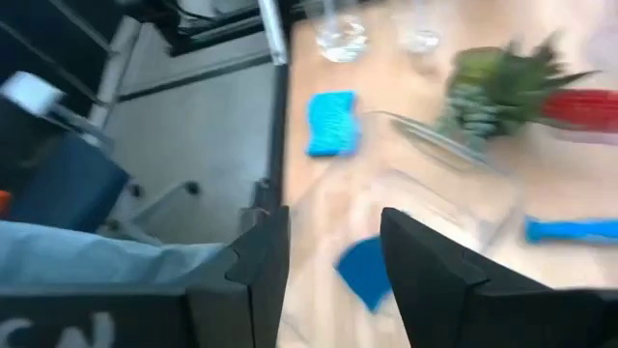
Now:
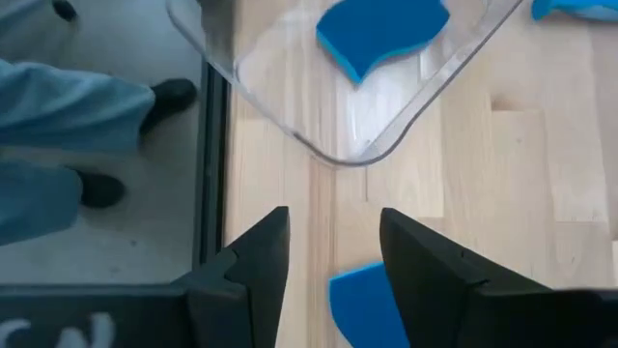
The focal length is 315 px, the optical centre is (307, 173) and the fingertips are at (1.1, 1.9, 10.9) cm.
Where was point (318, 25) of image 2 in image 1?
[336, 268]
